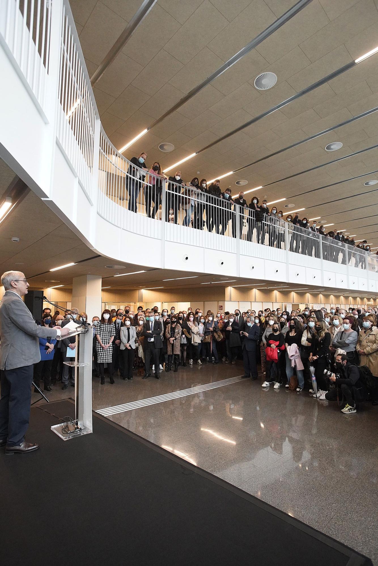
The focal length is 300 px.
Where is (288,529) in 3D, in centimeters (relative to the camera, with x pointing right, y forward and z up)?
(75, 224, -186)

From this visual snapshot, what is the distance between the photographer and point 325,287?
1605 cm

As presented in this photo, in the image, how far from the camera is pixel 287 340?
7008 millimetres

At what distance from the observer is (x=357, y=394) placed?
5211 millimetres

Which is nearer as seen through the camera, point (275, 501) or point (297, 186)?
point (275, 501)

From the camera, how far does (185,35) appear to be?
6223 millimetres

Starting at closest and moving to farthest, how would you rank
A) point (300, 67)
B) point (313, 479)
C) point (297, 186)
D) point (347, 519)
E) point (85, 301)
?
point (347, 519) → point (313, 479) → point (300, 67) → point (85, 301) → point (297, 186)

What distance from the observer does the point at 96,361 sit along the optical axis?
7.88 meters

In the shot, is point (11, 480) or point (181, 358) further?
point (181, 358)

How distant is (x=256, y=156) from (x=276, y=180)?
2473mm

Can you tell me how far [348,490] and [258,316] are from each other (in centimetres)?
876

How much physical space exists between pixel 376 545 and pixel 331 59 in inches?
342

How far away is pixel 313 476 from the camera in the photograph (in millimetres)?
3230

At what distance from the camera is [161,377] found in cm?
803

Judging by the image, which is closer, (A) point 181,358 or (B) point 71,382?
(B) point 71,382

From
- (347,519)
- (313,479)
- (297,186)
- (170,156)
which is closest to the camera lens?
(347,519)

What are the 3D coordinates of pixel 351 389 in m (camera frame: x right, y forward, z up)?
(2.89, 5.26, -1.89)

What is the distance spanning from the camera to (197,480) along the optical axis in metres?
2.86

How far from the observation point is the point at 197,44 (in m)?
6.43

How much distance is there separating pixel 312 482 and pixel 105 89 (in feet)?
30.3

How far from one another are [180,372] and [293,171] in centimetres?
926

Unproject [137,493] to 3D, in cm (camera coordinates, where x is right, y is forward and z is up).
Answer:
(-45, 259, -184)

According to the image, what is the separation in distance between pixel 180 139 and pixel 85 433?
366 inches
